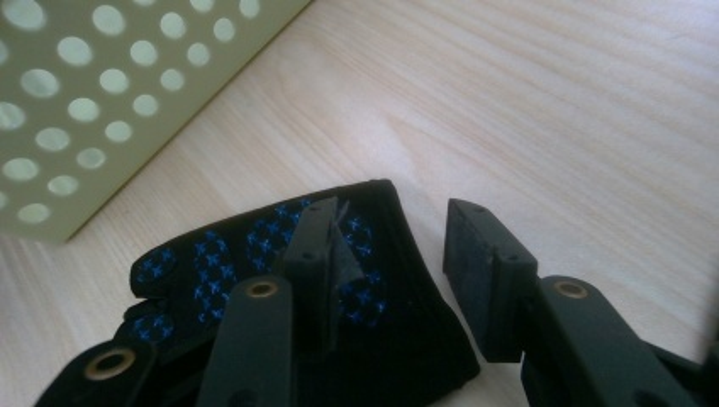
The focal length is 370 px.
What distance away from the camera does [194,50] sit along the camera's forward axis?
0.151 meters

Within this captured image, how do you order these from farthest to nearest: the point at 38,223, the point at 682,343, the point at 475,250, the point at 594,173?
the point at 38,223 > the point at 594,173 > the point at 682,343 > the point at 475,250

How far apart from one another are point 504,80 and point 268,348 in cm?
13.2

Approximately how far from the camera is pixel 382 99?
0.502 ft

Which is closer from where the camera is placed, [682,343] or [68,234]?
[682,343]

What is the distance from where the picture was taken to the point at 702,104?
0.404ft

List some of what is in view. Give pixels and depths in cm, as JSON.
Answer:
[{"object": "basket", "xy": [83, 102], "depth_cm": 13.3}]

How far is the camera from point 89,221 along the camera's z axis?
167 mm

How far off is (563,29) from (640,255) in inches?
3.58

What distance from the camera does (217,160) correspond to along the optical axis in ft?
0.532

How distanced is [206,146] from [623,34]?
175 millimetres

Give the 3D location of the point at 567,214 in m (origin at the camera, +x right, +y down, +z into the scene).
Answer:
(0.069, 0.004, 0.121)

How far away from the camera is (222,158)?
16.2 cm

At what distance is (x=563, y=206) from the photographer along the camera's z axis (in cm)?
12.2

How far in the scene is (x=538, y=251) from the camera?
119mm

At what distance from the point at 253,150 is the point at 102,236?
0.078 m

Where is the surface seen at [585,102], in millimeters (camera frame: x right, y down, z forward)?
(82, -36, 133)

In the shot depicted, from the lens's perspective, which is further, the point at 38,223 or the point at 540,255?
the point at 38,223
